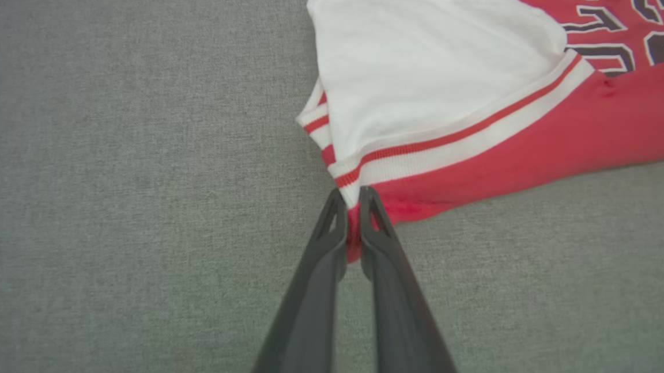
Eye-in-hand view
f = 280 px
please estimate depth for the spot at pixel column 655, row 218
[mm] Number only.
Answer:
133
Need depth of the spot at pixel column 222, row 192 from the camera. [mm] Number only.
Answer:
136
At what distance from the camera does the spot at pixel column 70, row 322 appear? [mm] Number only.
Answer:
127
